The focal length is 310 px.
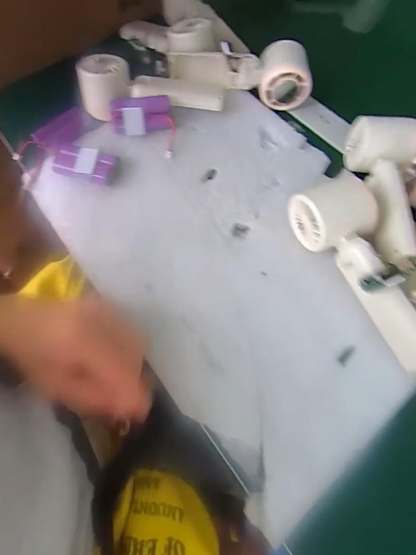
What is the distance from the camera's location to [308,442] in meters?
0.246

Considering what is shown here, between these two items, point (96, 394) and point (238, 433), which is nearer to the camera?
point (96, 394)

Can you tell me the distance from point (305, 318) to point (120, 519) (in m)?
0.250

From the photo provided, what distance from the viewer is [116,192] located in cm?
32.6

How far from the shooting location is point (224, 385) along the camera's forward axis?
0.260m

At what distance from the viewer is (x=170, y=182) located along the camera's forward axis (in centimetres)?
32.9

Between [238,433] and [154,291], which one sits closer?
[238,433]

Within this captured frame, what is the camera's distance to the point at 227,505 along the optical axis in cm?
34.7

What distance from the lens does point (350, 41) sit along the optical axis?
0.524m

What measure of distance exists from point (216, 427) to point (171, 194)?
0.221 m

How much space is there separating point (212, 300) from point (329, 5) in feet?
1.803

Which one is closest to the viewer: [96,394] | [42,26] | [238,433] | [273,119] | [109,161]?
[96,394]

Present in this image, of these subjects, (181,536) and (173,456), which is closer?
(181,536)

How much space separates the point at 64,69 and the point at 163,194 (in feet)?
0.796

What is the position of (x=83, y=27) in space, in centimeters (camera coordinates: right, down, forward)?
(-18.4, -37.0, 41.8)

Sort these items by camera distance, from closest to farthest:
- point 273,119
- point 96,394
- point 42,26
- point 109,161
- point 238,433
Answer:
point 96,394 → point 238,433 → point 109,161 → point 273,119 → point 42,26

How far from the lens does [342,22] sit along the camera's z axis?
0.498 m

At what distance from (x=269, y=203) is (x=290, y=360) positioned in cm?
15.4

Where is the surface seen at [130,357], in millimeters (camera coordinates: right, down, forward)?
(-54, 54, 217)

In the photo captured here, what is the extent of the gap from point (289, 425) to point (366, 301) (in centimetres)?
11.4

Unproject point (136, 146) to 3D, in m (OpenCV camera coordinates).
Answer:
(-0.082, -0.152, 0.339)

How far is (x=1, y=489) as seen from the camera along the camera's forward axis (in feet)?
0.700

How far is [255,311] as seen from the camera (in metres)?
0.282
